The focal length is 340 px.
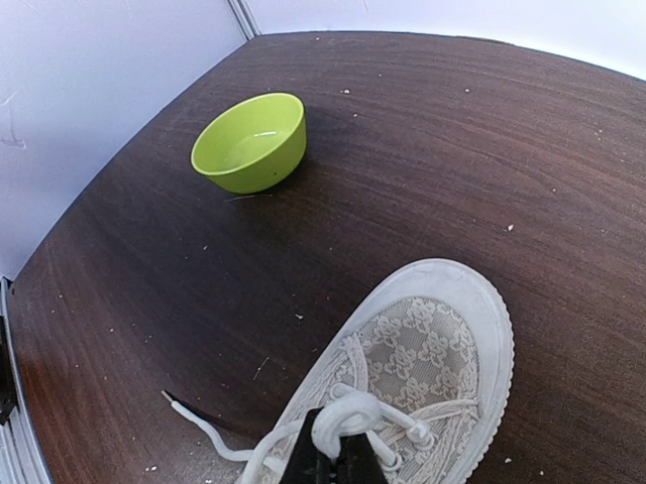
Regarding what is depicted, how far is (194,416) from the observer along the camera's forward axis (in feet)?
0.674

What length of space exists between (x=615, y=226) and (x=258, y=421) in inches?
11.05

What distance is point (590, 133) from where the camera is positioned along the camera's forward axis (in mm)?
237

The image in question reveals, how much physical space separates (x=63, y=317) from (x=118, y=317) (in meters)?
0.115

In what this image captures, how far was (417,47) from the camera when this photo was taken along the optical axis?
39.9 cm

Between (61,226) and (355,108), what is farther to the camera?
(61,226)

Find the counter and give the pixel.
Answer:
(454, 151)

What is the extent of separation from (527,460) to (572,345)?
0.072 meters

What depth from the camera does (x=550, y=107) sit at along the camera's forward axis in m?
0.269

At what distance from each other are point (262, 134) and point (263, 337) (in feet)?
0.680

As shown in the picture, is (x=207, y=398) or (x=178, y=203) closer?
(x=207, y=398)

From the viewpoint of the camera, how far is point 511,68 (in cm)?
32.0

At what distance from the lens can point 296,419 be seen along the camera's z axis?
0.138m

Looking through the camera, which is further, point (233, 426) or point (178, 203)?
point (178, 203)

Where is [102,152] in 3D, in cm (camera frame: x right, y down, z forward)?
(-40.4, -15.7, 50.9)

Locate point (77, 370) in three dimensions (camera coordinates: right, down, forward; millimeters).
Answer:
(-250, 130, 261)

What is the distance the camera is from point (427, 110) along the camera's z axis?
314 mm

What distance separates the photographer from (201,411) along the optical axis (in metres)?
0.207
